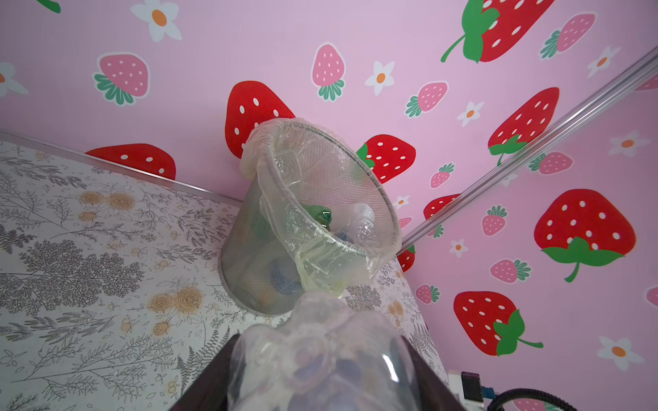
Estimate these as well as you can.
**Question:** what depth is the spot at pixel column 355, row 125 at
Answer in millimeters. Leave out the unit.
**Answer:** 546

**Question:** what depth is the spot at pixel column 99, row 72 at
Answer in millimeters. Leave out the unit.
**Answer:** 379

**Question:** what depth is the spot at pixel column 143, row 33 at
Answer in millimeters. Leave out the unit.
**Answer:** 356

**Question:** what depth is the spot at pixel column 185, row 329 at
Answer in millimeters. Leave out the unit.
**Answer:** 382

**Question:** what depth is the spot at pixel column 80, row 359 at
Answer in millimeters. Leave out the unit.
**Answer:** 298

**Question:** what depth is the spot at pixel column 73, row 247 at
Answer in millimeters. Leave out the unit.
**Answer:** 358

